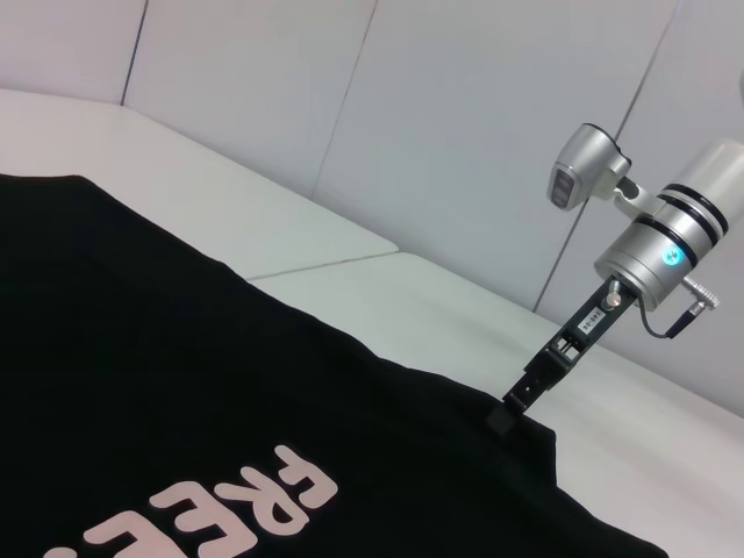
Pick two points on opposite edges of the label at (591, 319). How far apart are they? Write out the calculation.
Real size ≈ 2.0 cm
Edges: (581, 330), (601, 311)
Size in pixels = √((601 - 581)² + (330 - 311)²) = 28 px
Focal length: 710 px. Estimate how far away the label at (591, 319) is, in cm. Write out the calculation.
Depth = focal length · real size / size in pixels = 710 · 2.0 / 28 = 50.7 cm
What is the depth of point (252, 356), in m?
0.51
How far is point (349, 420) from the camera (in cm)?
47.6
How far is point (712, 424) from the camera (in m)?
0.74
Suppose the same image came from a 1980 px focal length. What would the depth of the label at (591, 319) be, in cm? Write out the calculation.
Depth = focal length · real size / size in pixels = 1980 · 2.0 / 28 = 141.4 cm
